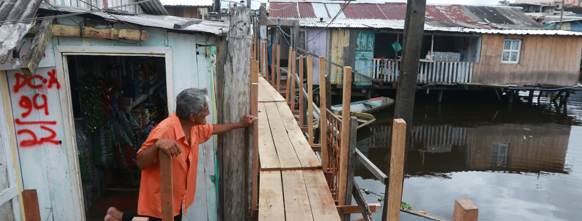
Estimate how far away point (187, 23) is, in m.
3.492
